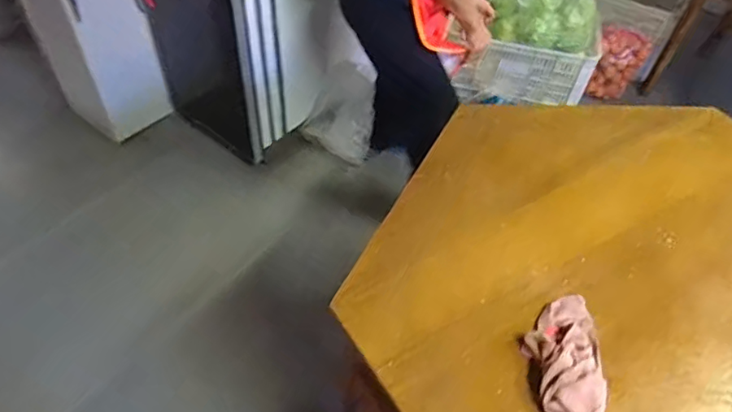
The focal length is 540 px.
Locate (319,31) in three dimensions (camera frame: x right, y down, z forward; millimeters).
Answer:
(-183, -682, 2134)

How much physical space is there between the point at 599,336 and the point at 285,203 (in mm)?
1557

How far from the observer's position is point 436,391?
810 millimetres

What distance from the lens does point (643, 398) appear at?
82.9 centimetres

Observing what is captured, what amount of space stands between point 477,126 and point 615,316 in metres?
0.522

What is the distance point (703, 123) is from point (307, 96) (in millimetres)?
1475

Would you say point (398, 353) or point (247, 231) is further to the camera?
point (247, 231)

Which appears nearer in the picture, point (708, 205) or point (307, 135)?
point (708, 205)

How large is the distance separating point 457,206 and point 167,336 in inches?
50.70

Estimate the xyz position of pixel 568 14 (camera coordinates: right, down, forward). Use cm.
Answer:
(85.3, -80.9, 232.0)

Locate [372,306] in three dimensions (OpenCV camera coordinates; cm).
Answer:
(1.1, 17.0, 90.2)

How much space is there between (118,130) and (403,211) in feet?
6.038

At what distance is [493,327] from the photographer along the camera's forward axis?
0.882 meters

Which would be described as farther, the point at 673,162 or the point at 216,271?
the point at 216,271

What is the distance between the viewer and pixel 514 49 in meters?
2.361

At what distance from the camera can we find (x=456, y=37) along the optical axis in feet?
5.426

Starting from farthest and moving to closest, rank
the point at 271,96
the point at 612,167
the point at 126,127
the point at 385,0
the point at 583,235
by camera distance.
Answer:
the point at 126,127
the point at 271,96
the point at 385,0
the point at 612,167
the point at 583,235

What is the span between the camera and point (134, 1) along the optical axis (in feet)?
6.643

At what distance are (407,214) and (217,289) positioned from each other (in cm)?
124.8

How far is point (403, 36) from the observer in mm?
1632

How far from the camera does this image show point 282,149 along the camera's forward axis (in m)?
2.306

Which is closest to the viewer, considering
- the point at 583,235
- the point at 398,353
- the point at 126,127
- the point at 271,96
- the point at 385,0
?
the point at 398,353

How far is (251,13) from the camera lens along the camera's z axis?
1783 mm
